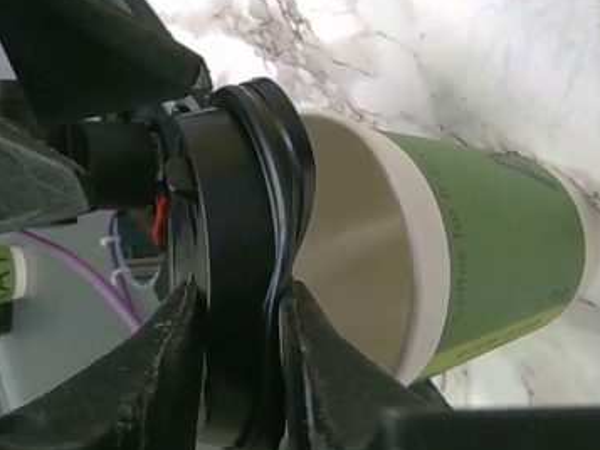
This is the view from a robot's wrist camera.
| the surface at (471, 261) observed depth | 172 millimeters |
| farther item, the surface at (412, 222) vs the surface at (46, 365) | the surface at (46, 365) |
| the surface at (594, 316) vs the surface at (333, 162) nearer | the surface at (333, 162) |
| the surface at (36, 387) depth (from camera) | 743 millimeters |
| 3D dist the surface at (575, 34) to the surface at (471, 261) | 112 millimeters |
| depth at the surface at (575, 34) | 234 millimeters |
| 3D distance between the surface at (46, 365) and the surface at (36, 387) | 50 millimeters |
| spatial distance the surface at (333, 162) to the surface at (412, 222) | 24 millimeters |
